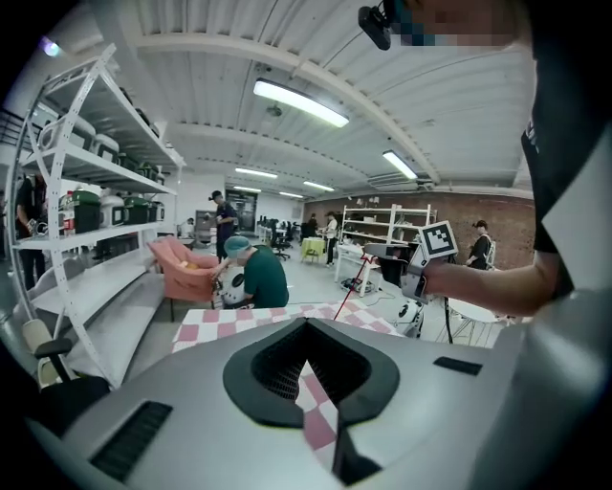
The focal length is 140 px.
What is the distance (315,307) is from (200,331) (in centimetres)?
48.9

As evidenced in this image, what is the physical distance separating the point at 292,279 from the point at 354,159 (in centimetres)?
329.6

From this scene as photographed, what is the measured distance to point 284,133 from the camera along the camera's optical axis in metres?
2.498

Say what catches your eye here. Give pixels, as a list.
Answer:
- stick (351, 289)

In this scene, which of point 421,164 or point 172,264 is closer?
point 172,264

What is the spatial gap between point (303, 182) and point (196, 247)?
4.284 metres

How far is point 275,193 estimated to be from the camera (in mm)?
5333

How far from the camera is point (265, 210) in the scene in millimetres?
5313

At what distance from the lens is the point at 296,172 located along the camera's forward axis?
4.848 m

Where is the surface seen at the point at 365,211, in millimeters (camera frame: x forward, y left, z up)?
(4576, -2047, 1154)

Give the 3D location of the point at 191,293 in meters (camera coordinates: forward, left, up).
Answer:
(1.236, 1.167, -0.487)

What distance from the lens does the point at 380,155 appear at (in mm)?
2748

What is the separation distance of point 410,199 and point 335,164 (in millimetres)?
2448

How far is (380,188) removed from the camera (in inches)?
161.55

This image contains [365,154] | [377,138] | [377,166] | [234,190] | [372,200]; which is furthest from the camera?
[234,190]

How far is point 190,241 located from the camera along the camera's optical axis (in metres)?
2.202

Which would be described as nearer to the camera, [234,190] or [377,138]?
[377,138]

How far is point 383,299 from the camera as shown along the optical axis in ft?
7.859
